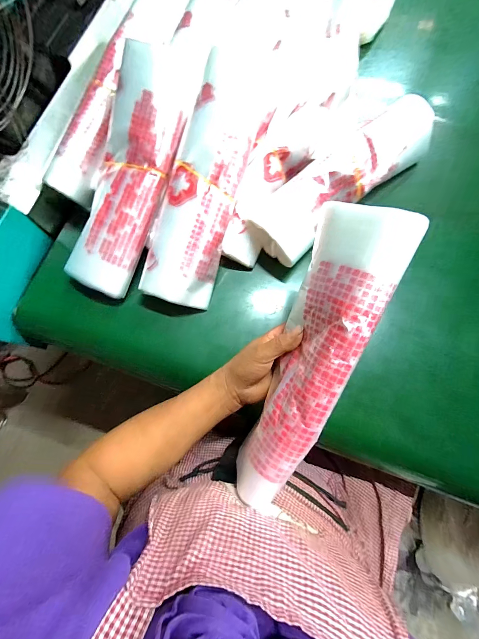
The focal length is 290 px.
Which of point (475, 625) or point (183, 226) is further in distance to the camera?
point (475, 625)

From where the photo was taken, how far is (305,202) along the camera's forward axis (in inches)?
15.60

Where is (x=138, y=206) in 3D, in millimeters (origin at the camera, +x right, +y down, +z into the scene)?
(-131, -147, 374)

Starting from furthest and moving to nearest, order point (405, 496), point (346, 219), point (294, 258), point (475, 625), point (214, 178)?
point (475, 625)
point (405, 496)
point (294, 258)
point (214, 178)
point (346, 219)

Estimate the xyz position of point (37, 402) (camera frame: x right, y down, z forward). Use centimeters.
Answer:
(-72.4, 29.7, 102.8)

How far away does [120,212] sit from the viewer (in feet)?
1.226

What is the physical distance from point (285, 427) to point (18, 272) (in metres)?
0.419

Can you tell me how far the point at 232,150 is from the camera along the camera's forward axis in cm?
35.3

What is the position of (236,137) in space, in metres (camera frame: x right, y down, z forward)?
(-0.003, -0.222, 0.350)

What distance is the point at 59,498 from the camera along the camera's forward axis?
255mm

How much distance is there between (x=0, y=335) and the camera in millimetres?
413

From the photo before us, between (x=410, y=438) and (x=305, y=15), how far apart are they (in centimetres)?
65.9

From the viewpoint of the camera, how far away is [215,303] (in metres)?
0.419

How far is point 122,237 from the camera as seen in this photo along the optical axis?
14.91 inches

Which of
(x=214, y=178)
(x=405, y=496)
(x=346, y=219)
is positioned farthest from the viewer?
(x=405, y=496)

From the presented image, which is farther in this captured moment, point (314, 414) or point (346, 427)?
point (346, 427)

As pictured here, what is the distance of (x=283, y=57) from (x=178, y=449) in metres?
0.549

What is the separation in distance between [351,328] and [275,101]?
32.3cm

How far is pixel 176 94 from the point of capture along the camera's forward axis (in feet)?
1.191

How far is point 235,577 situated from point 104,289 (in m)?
0.348

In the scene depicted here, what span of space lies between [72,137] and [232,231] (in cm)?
24.3

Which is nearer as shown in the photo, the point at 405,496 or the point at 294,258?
the point at 294,258

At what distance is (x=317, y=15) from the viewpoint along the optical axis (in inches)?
18.57
